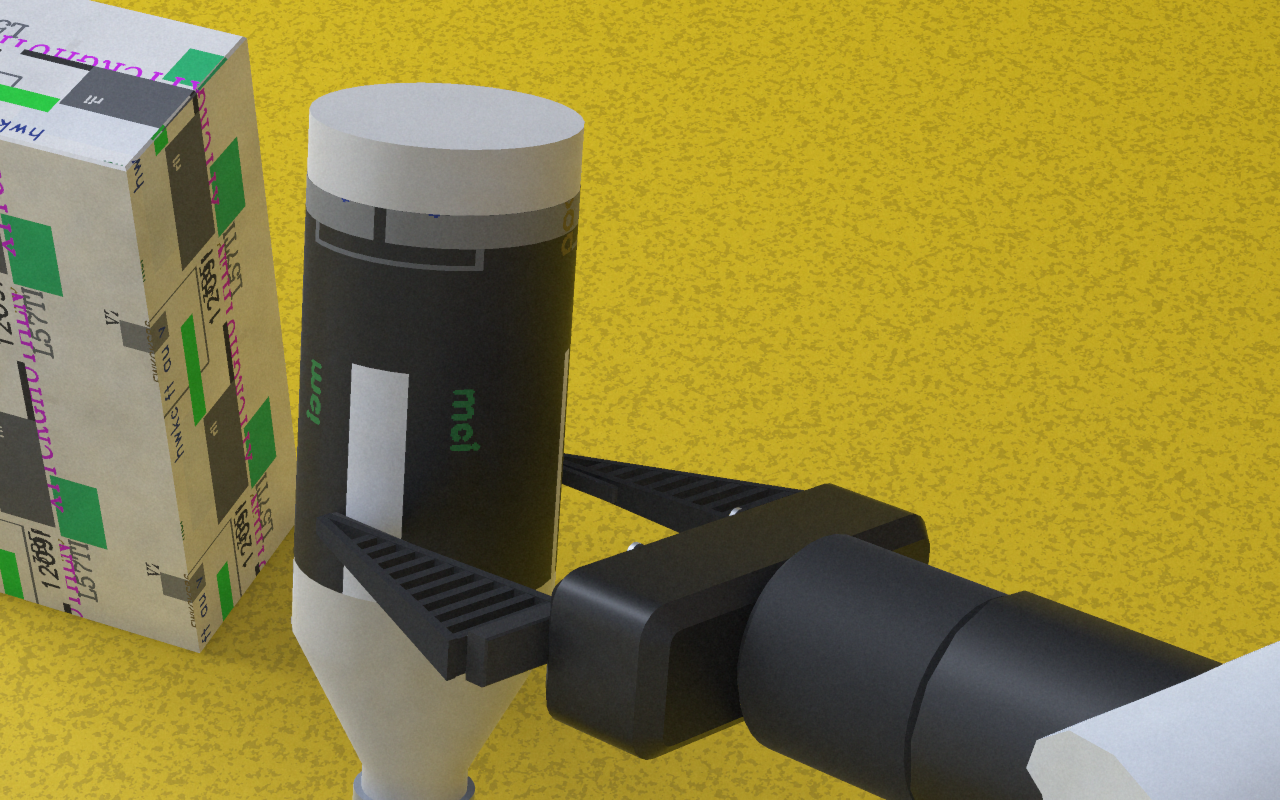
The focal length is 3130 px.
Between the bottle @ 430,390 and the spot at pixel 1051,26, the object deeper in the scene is the spot at pixel 1051,26.
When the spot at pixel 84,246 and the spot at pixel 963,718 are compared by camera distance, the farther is the spot at pixel 84,246.
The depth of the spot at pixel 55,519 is 34.5 in.
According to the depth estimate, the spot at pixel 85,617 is 35.4 in from the camera.
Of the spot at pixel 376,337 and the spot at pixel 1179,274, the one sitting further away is the spot at pixel 1179,274.
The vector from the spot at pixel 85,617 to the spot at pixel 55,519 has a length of 1.5 in.
